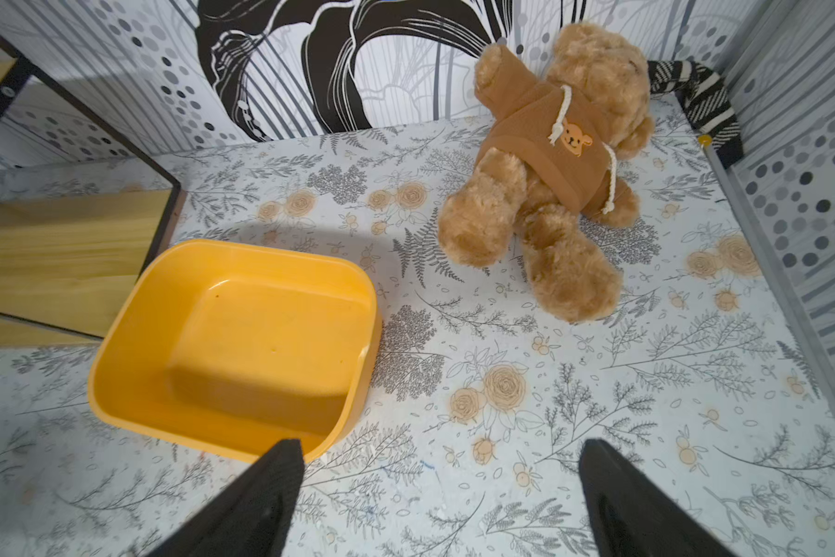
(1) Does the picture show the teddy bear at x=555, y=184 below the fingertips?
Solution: No
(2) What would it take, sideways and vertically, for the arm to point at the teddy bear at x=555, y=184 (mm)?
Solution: Right: 102 mm / up: 32 mm
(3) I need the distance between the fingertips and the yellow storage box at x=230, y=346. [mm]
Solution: 332 mm
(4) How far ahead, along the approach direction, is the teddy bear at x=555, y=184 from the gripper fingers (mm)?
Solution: 229 mm
